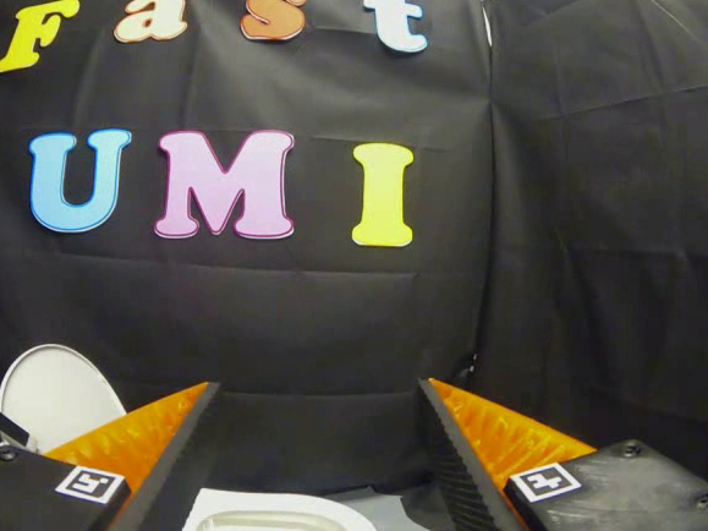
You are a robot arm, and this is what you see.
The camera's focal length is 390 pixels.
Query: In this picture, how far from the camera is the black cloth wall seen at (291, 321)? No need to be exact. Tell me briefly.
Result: Roughly 1061 mm from the viewpoint.
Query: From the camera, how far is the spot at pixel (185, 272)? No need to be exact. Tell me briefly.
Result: About 994 mm.
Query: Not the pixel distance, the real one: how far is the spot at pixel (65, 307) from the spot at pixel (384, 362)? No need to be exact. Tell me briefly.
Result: roughly 962 mm
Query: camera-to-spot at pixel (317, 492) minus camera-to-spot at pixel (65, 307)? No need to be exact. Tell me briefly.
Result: Estimated 228 mm.
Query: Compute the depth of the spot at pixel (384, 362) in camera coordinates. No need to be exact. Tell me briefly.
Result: About 1128 mm.
